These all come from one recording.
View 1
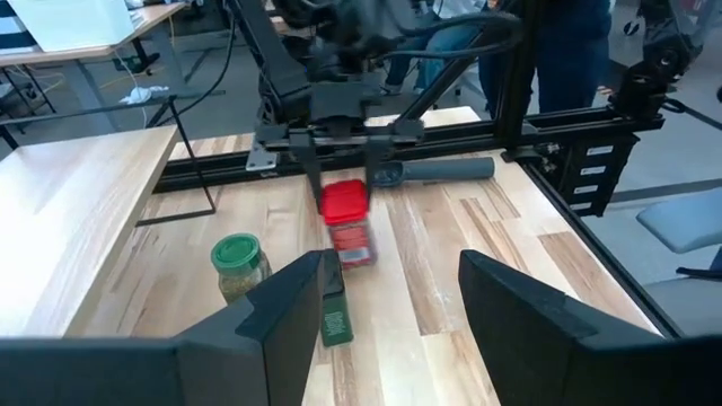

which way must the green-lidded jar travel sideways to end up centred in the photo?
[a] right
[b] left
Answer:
a
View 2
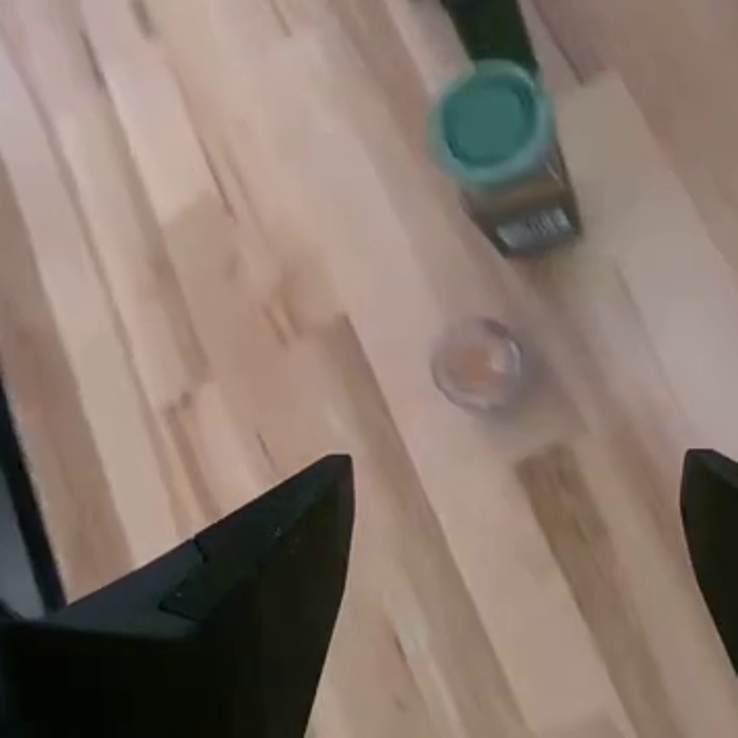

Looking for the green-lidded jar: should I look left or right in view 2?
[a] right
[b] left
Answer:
a
